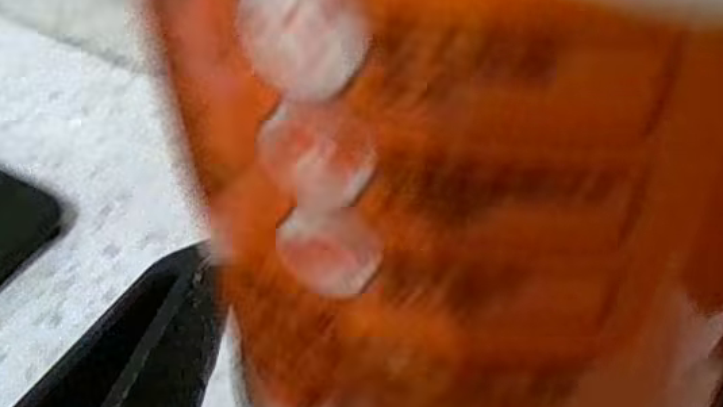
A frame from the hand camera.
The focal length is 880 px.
3D distance between the spot at (280, 202) and the spot at (54, 168): 0.203 m
spatial distance the spot at (180, 290) to the spot at (135, 406): 0.021 m
the spot at (50, 400) distance to camera: 0.096 m
depth margin the spot at (180, 290) over the spot at (280, 202): 0.053 m
the spot at (135, 406) distance from lens: 0.099 m
